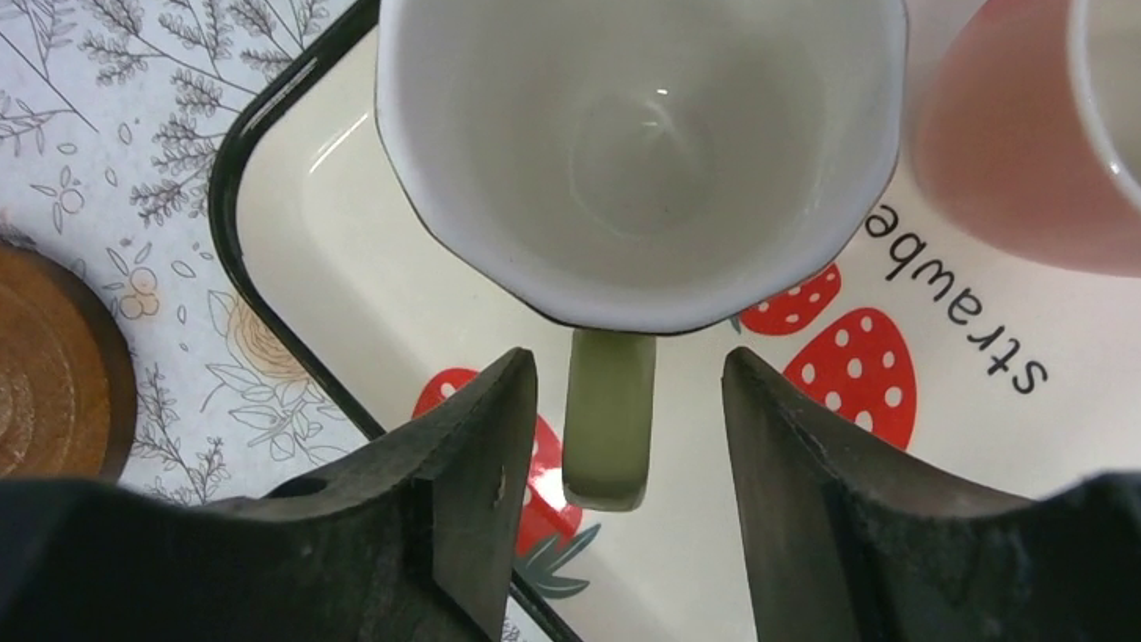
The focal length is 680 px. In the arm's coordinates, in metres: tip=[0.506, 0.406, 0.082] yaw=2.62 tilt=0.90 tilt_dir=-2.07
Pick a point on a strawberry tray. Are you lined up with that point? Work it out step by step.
Strawberry tray: pixel (1049, 377)
Spot straight below the gripper: (629, 359)
Gap right in the image ≈ 0.130 m
Gap up in the image ≈ -0.014 m
Image right, in the arm's axes = (cos(yaw), sin(yaw)) = (cos(2.62), sin(2.62)) = (-0.867, 0.498)
Image up, in the arm's axes = (-sin(yaw), cos(yaw)) = (-0.498, -0.867)
Move = gap right × image right + gap up × image up = 0.130 × (-0.867, 0.498) + (-0.014) × (-0.498, -0.867) = (-0.106, 0.077) m
Goal = tip + move = (0.506, 0.406) + (-0.106, 0.077) = (0.400, 0.483) m
Distance to move = √((-0.106)² + 0.077²) = 0.131 m
Lined up (within 0.02 m)? 0.131 ≥ 0.02, so no
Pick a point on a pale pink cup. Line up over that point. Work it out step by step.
Pale pink cup: pixel (1104, 142)
Spot straight below the gripper: (629, 359)
Gap right in the image ≈ 0.080 m
Gap up in the image ≈ 0.039 m
Image right, in the arm's axes = (cos(yaw), sin(yaw)) = (cos(2.62), sin(2.62)) = (-0.867, 0.498)
Image up, in the arm's axes = (-sin(yaw), cos(yaw)) = (-0.498, -0.867)
Move = gap right × image right + gap up × image up = 0.080 × (-0.867, 0.498) + 0.039 × (-0.498, -0.867) = (-0.089, 0.006) m
Goal = tip + move = (0.506, 0.406) + (-0.089, 0.006) = (0.417, 0.412) m
Distance to move = √((-0.089)² + 0.006²) = 0.089 m
Lined up before the move (within 0.02 m)? 0.089 ≥ 0.02, so no
